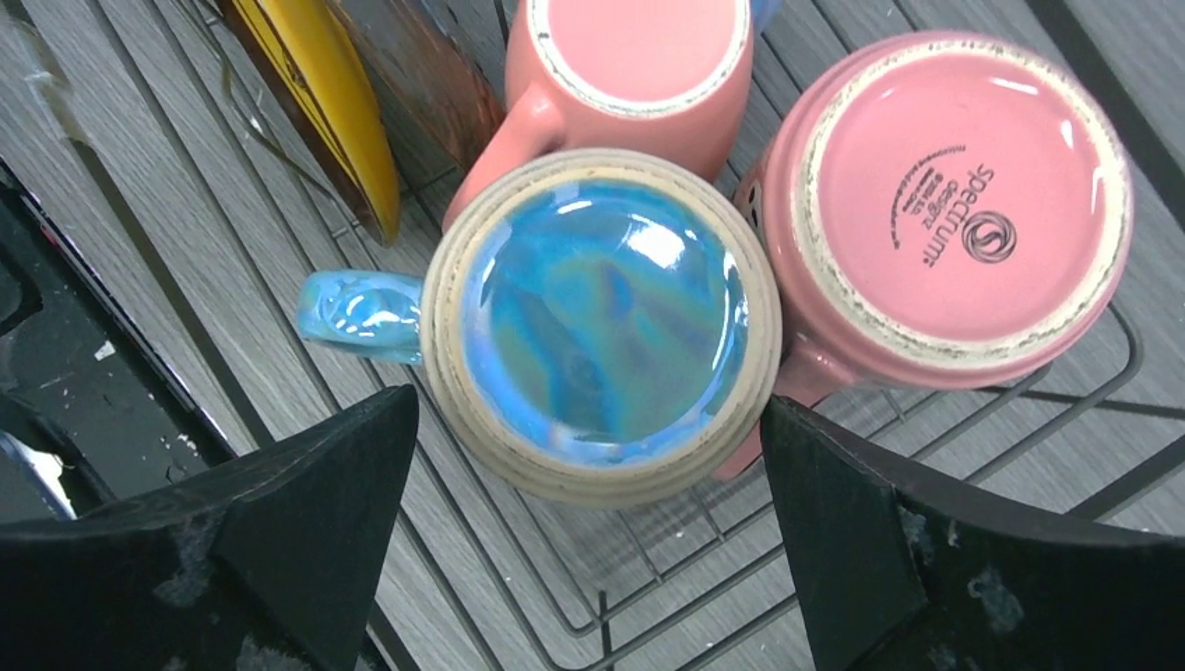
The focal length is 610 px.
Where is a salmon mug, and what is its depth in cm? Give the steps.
Location: (931, 199)
Edges: (766, 248), (1128, 172)
Apparent span = sqrt((1128 - 766)^2 + (248 - 172)^2) = 370 px
Real span ≈ 8.5 cm
Distance from the camera = focal length * real span / apparent span = 610 * 8.5 / 370 = 14.0 cm
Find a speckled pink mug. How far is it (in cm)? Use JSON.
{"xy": [628, 69], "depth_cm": 15.4}
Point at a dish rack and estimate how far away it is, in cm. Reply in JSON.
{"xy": [725, 509], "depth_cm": 26.9}
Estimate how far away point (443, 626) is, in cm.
26.2
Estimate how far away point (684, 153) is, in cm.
17.0
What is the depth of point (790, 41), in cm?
28.6
